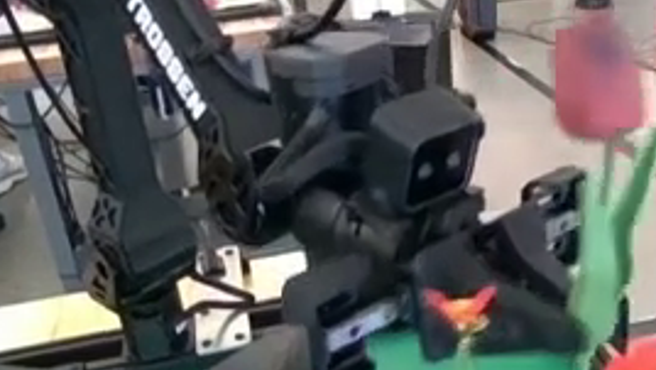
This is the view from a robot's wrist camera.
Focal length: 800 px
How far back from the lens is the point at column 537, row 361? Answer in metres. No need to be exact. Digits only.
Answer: 0.67
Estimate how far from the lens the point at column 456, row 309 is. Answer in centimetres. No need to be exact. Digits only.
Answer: 35
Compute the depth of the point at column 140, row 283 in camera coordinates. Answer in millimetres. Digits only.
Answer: 695
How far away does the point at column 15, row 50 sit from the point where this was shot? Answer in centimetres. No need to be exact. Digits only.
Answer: 192
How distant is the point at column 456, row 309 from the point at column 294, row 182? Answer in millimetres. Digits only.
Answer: 138
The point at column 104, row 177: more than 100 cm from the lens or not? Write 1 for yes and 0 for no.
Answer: 0
